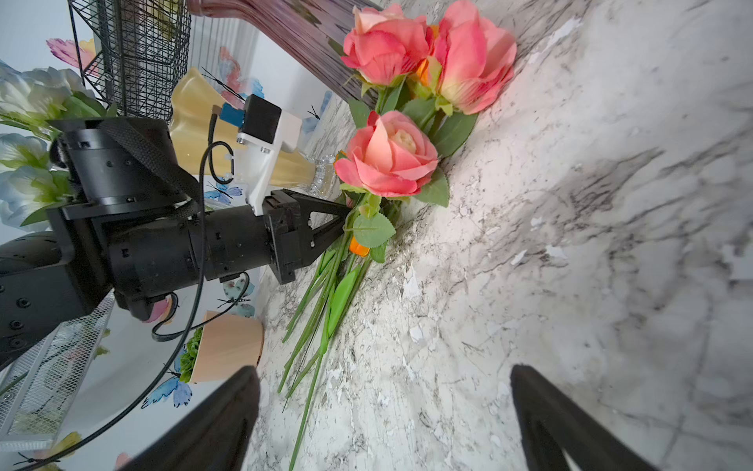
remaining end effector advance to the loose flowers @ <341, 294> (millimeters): 181
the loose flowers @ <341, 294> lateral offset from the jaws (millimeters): left 45
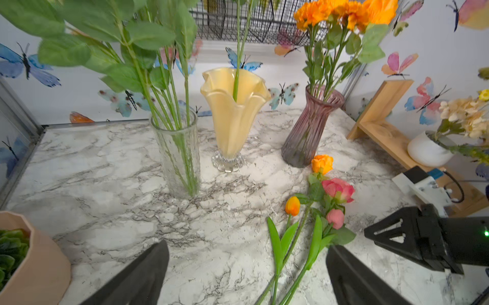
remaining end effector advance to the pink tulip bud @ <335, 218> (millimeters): 223
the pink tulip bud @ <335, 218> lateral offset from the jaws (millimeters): right 202
